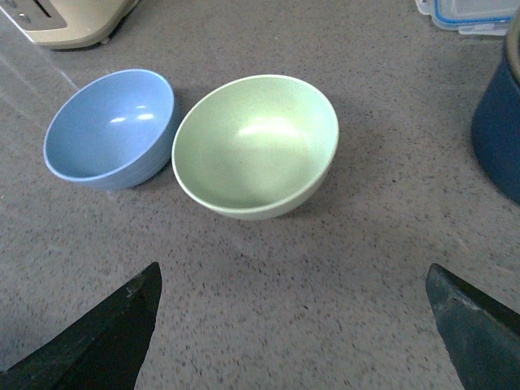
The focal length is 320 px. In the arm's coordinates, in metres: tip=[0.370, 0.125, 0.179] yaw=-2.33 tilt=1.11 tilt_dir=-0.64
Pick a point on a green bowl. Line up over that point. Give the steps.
Green bowl: pixel (257, 146)
Going straight down, the gripper lands at: (322, 346)
Offset right in the image ≈ -0.042 m
Offset up in the image ≈ 0.171 m
Image right, in the arm's axes = (cos(yaw), sin(yaw)) = (cos(-2.33), sin(-2.33)) = (-0.688, -0.725)
Image up, in the arm's axes = (-sin(yaw), cos(yaw)) = (0.725, -0.688)
Move = offset right × image right + offset up × image up = -0.042 × (-0.688, -0.725) + 0.171 × (0.725, -0.688) = (0.153, -0.087) m
New position = tip + move = (0.370, 0.125) + (0.153, -0.087) = (0.523, 0.038) m
Distance to move = √(0.153² + (-0.087)²) = 0.176 m
Lined up to begin with (within 0.02 m)? 0.176 ≥ 0.02, so no
